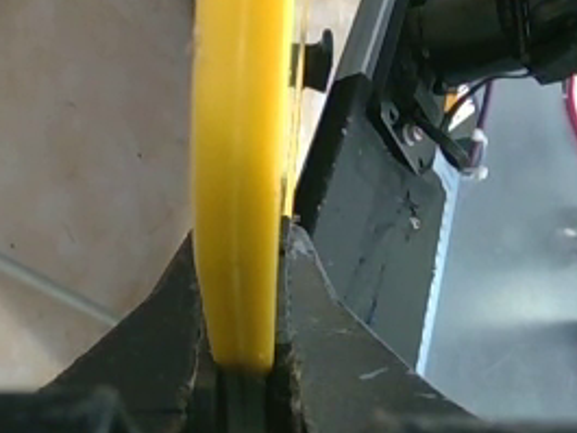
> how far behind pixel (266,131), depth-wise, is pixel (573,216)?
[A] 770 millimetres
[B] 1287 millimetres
[A]
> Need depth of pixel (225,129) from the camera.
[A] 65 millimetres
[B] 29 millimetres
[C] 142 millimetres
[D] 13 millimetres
[A]
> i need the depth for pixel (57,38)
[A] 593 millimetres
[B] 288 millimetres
[B]
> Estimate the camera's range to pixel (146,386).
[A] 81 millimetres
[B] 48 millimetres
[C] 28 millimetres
[A]
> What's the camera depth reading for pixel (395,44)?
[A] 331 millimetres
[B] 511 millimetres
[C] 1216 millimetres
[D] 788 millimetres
[B]
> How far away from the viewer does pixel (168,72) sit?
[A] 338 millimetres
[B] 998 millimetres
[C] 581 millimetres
[A]
